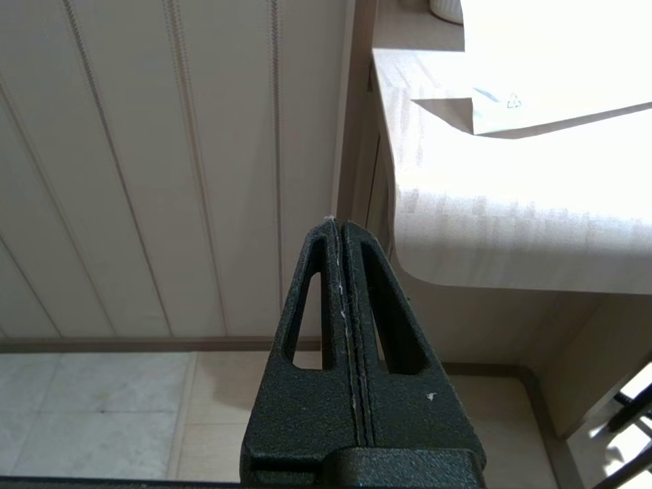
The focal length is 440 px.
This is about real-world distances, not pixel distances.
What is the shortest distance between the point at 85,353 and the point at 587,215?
1196 millimetres

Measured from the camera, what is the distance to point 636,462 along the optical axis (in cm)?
78.0

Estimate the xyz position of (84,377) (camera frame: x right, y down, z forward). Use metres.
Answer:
(-0.608, 0.335, 1.073)

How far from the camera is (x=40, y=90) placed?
59.1cm

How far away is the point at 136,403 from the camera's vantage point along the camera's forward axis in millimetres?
1032

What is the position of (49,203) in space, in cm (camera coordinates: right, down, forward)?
(-48.1, -7.2, 74.0)

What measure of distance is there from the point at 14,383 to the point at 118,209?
65.9cm

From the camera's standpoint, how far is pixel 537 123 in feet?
0.98

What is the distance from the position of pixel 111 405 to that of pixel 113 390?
37 millimetres

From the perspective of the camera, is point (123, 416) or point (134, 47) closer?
point (134, 47)

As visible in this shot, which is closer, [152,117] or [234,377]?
[152,117]

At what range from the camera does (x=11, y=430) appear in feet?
3.22

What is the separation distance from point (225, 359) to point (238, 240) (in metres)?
0.42

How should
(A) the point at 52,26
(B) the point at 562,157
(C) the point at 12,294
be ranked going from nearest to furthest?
(B) the point at 562,157, (A) the point at 52,26, (C) the point at 12,294

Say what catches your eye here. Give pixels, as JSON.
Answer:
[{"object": "printed bag", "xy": [578, 61]}]

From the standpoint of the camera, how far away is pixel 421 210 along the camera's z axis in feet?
0.84

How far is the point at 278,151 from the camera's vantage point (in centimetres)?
69.3

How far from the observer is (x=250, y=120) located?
2.132ft
